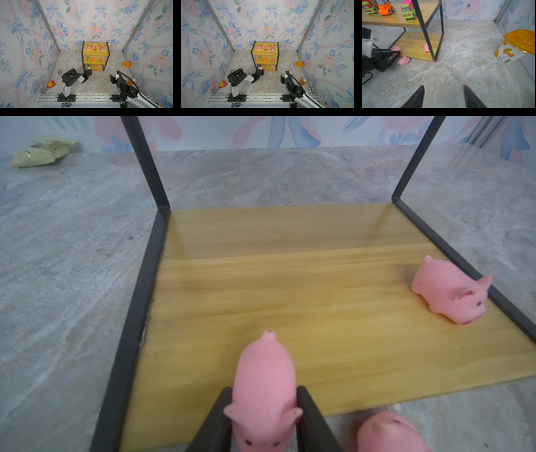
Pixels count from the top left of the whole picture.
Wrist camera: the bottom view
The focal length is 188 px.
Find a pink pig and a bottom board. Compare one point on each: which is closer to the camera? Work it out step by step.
Pink pig: at (262, 378), depth ≈ 8.2 cm
Bottom board: at (290, 278), depth ≈ 15.9 cm
Compare the depths: 8.2 < 15.9
Closer: pink pig
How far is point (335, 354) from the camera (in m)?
0.12
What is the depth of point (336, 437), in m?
0.11
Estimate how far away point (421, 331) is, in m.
0.14
